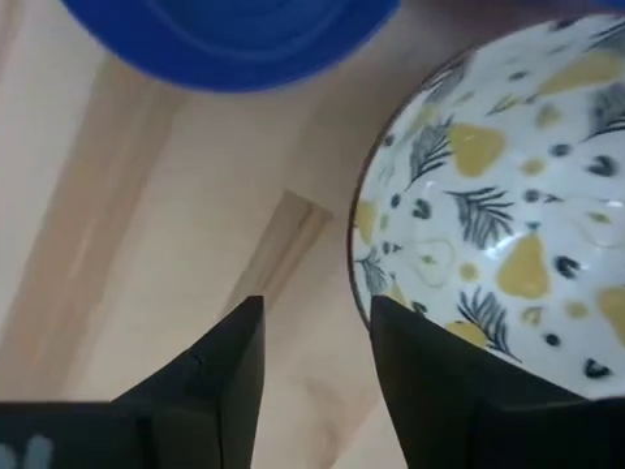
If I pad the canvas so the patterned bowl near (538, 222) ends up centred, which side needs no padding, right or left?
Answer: Left.
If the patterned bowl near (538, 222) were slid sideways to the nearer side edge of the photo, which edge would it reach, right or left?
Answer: Right.
